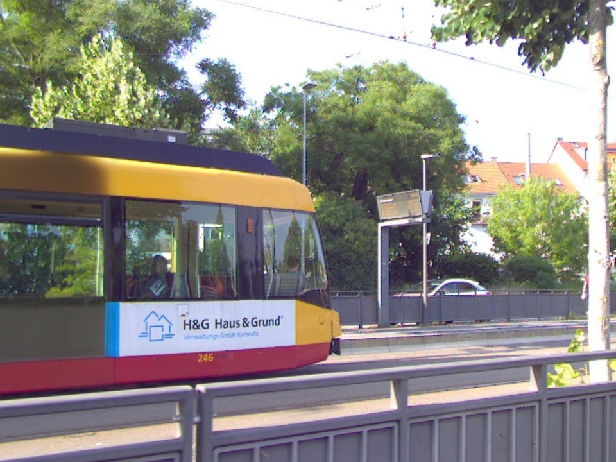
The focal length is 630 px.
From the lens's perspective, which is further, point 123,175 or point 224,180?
point 224,180

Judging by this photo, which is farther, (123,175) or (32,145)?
(123,175)

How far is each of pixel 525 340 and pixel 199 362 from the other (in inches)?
380

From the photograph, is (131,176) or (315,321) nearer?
(131,176)

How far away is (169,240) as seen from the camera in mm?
10709

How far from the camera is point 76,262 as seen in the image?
9878 mm

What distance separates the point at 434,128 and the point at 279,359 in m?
19.4

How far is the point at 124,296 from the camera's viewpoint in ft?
25.3

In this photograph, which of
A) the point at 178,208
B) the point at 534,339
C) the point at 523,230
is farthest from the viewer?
the point at 523,230

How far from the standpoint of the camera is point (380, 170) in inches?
1076

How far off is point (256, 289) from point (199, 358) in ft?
4.24

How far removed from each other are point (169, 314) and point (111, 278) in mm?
853

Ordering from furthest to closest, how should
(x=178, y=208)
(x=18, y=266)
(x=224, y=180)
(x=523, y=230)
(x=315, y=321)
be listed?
(x=523, y=230), (x=178, y=208), (x=315, y=321), (x=224, y=180), (x=18, y=266)

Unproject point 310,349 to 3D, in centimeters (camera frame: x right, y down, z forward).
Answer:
(3, 173, 952)

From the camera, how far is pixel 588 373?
10.1 meters

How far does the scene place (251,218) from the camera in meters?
8.90

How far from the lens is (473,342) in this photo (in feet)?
47.9

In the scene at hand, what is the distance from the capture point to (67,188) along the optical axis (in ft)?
24.5

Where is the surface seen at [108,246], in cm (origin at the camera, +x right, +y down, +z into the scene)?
(-251, 19, 784)

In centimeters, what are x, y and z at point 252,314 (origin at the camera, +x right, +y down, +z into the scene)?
(-78, 111, 875)

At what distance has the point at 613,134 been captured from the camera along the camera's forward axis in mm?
76708

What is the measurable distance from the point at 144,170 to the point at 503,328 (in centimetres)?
1069

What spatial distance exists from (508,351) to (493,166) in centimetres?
6235
